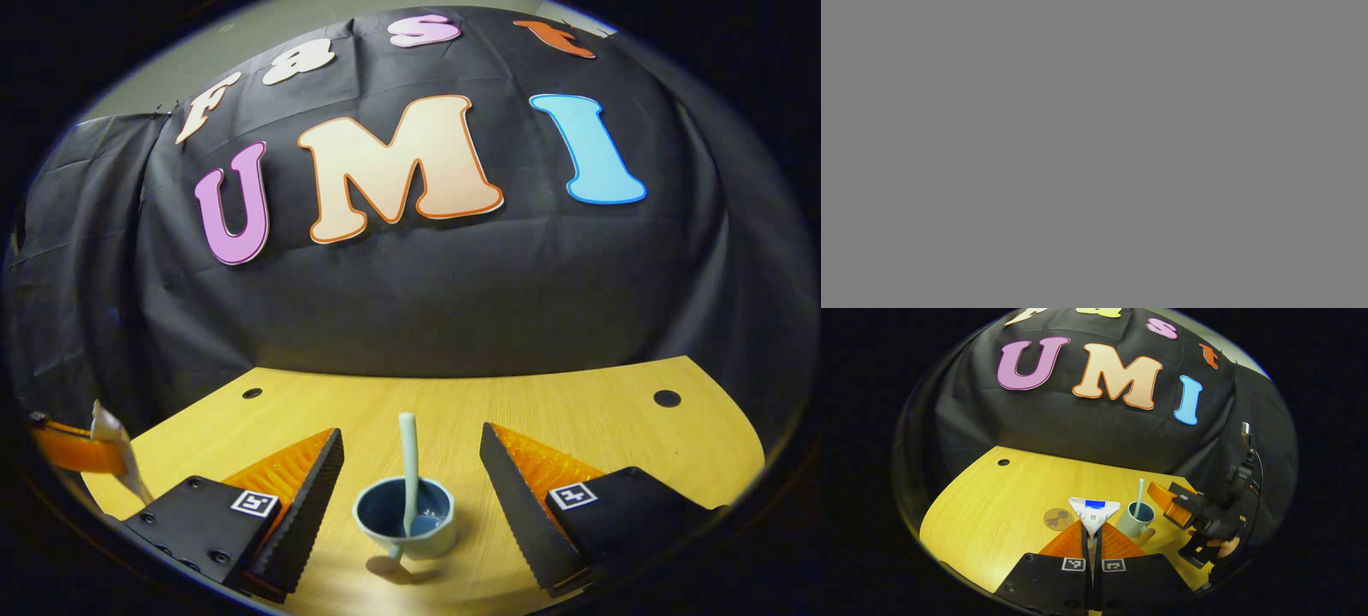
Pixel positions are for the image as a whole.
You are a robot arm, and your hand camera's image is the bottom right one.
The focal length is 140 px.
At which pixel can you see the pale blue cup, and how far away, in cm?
(1135,521), 28.3 cm

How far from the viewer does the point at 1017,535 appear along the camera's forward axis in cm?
25.6

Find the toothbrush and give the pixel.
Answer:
(1139, 496)

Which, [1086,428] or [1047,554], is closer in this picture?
[1047,554]

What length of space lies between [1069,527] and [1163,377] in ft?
2.241

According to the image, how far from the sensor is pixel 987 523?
0.809 ft

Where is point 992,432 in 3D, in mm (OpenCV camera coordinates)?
(-491, -167, 518)

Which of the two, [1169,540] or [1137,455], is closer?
[1169,540]

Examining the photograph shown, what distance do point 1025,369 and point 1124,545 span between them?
2.119ft

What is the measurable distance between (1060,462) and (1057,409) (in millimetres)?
271

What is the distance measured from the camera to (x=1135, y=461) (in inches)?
26.76

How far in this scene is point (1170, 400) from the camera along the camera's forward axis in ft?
1.649

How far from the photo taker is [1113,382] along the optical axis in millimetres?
460

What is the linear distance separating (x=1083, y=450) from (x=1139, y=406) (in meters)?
0.341

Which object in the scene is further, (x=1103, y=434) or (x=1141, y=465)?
(x=1141, y=465)

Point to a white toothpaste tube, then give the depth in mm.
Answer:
(1094, 511), 124 mm

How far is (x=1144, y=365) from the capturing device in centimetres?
41.6

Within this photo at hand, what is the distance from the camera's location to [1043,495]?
0.418m

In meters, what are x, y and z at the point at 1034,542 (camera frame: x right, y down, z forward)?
(-0.146, 0.222, 0.258)

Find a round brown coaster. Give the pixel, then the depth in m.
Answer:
(1058, 519), 0.347 m

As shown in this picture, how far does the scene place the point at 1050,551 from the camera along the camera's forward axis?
0.074 meters

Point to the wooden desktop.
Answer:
(1000,509)
